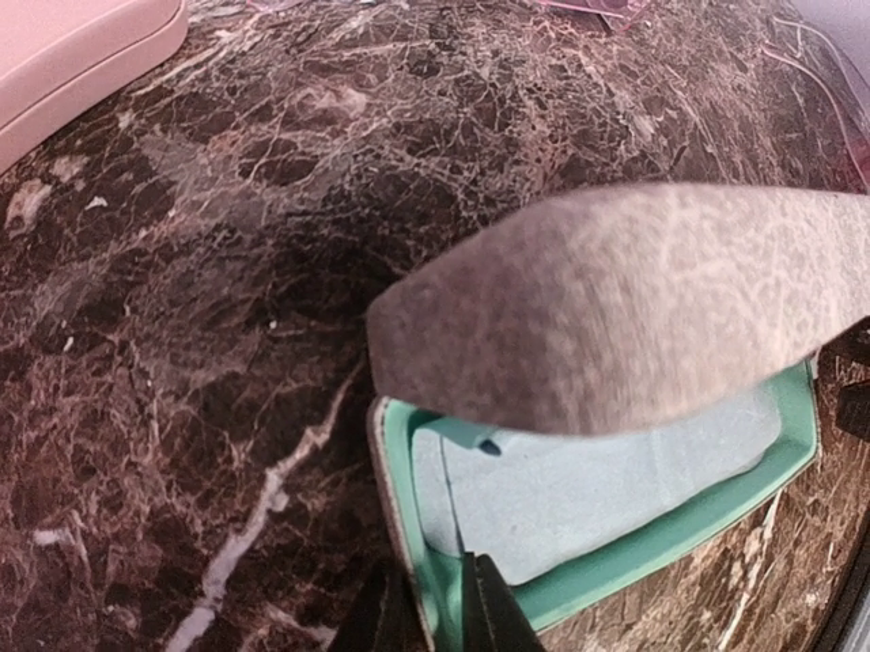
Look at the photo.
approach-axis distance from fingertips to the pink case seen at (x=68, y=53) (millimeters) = 30
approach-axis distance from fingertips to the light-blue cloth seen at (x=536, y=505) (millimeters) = 18
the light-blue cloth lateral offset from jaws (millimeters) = right: 25
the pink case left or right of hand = left
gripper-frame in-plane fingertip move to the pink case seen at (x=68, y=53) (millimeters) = left: 85, up: 116
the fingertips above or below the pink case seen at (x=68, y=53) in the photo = below
